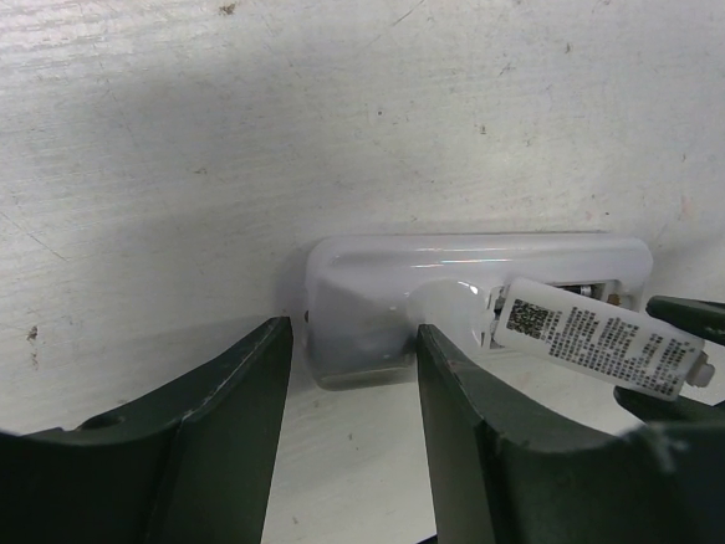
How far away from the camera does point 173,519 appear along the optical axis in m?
0.07

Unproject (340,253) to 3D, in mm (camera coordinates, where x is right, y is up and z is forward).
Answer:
(-6, 5, 138)

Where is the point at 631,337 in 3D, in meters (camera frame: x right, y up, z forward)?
(0.078, -0.019, 0.140)

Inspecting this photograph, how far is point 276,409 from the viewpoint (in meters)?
0.13

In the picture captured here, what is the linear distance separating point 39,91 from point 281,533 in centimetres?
16.3

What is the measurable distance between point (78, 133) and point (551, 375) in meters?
0.19

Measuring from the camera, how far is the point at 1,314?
0.406 ft

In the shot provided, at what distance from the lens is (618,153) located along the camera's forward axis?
18.2cm

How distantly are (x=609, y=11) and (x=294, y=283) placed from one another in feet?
0.45

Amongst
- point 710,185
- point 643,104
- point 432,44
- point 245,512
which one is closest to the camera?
point 245,512

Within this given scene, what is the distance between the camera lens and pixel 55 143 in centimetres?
11.6

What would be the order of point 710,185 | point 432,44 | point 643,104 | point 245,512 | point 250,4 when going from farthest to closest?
point 710,185 → point 643,104 → point 432,44 → point 250,4 → point 245,512

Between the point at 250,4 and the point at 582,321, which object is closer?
the point at 250,4

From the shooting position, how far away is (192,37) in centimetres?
12.0

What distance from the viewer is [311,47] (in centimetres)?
13.0

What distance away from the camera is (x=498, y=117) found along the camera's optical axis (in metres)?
0.16

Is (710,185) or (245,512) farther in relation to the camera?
(710,185)

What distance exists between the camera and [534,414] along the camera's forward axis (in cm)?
7.9

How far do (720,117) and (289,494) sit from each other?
227mm

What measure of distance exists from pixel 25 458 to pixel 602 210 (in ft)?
0.64

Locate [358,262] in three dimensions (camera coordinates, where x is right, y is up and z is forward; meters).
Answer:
(-0.001, 0.003, 0.139)

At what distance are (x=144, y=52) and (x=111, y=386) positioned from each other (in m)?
0.09

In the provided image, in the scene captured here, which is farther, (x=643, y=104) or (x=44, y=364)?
(x=643, y=104)
